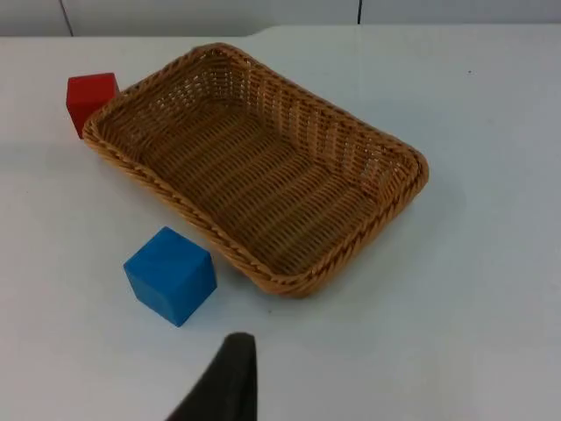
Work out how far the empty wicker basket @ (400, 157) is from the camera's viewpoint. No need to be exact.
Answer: 47 centimetres
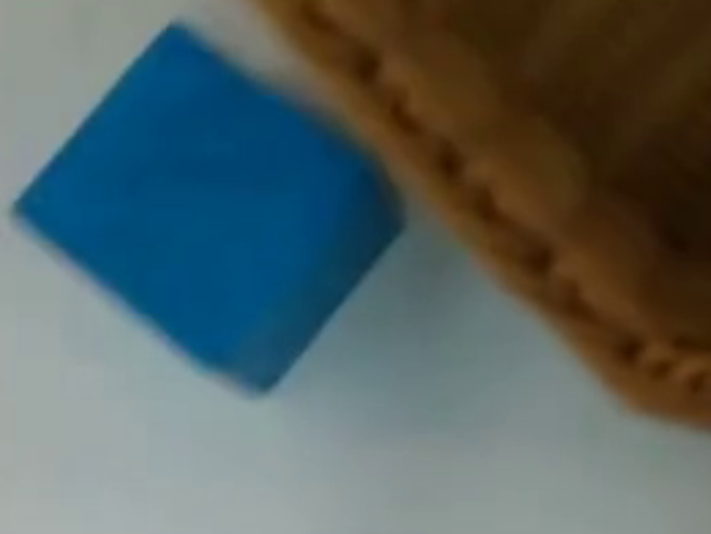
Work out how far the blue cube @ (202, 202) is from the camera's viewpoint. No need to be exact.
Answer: 31 centimetres
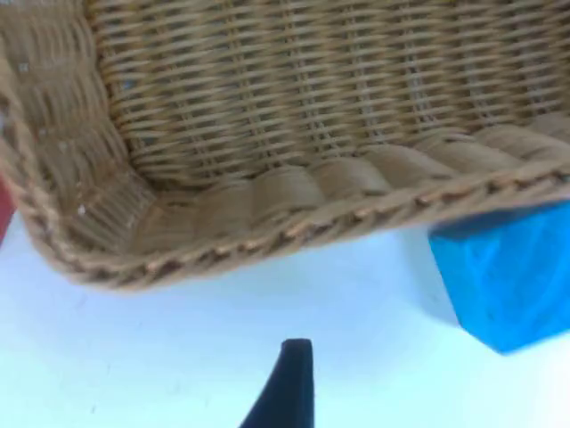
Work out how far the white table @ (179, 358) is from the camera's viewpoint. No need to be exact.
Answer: 26 centimetres
